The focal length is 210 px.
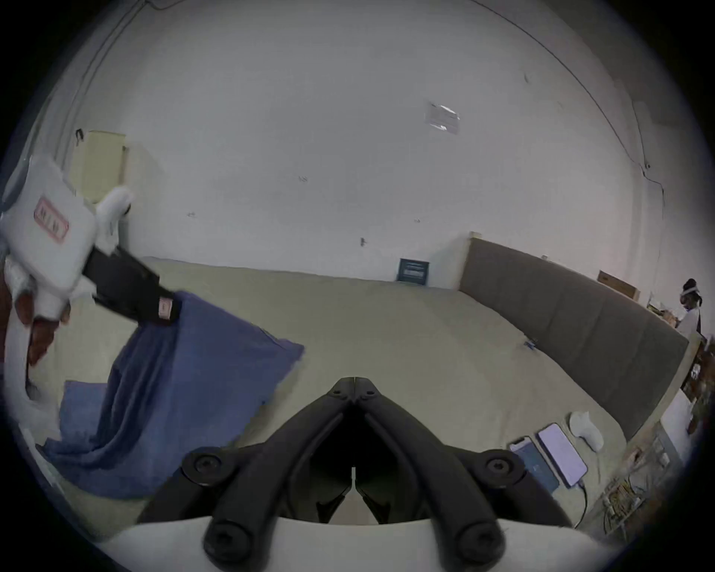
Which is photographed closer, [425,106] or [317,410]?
[317,410]

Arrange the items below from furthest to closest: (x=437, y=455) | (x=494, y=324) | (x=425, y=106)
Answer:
1. (x=425, y=106)
2. (x=494, y=324)
3. (x=437, y=455)

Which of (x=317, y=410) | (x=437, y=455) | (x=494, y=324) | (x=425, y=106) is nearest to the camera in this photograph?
(x=437, y=455)

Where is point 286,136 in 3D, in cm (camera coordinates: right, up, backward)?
(-35.0, 74.3, -83.8)

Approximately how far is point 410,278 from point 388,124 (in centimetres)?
84.7

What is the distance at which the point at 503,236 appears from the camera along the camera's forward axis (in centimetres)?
113.8

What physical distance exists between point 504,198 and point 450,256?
1.811ft

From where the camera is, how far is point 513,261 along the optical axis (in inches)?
28.23

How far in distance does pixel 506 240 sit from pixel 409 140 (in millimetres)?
874

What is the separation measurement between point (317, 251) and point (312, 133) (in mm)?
611

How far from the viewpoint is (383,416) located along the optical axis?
0.07 meters

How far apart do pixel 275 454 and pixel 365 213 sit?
3.474ft

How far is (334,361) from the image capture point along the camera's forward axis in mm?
442

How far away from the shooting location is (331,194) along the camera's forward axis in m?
0.97

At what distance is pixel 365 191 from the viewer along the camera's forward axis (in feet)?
3.23

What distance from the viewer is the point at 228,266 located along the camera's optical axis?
3.191ft

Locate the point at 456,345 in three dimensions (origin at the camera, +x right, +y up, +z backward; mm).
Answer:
(282, -168, -548)

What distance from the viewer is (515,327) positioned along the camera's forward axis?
2.128ft

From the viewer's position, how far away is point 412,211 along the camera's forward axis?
103.9cm

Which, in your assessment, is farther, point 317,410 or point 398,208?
point 398,208

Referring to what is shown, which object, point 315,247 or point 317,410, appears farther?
point 315,247

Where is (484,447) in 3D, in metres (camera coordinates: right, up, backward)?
(0.219, -0.278, -0.252)

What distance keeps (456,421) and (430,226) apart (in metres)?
0.98
